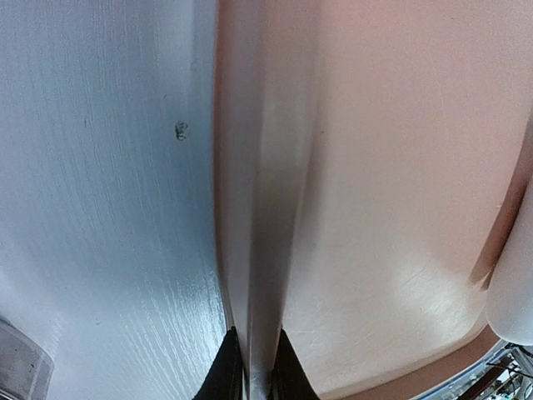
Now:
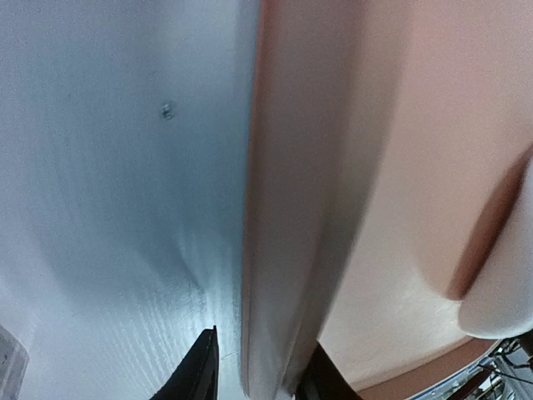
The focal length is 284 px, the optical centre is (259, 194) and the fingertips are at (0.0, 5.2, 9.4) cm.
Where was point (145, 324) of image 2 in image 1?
[166, 330]
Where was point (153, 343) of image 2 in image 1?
[175, 347]
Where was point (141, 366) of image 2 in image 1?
[164, 369]
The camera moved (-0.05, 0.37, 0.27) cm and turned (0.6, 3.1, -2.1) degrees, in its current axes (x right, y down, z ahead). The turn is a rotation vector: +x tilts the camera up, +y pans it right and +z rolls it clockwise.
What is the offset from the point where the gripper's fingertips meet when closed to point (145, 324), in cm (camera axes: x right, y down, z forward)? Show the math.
In image 1: (166, 330)
Lens distortion: too large to triangulate
Depth by eye ≈ 9.8 cm
Right of the camera ≈ -4.5 cm
Down from the camera ≈ 5.1 cm
From the fingertips = (right, down, depth) - fingertips = (-4.5, 5.1, 9.8) - (0.0, 5.2, 9.4) = (-4.5, -0.1, 0.4) cm
Would closing now pinch that exact spot? maybe
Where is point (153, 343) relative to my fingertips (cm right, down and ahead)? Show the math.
In image 1: (175, 347)
Lens distortion: too large to triangulate
Depth by eye ≈ 10.6 cm
Right of the camera ≈ -4.6 cm
Down from the camera ≈ 6.5 cm
From the fingertips = (right, down, depth) - fingertips = (-4.6, 6.5, 10.6) - (0.0, 5.2, 9.4) = (-4.6, 1.3, 1.2) cm
Would closing now pinch that exact spot? maybe
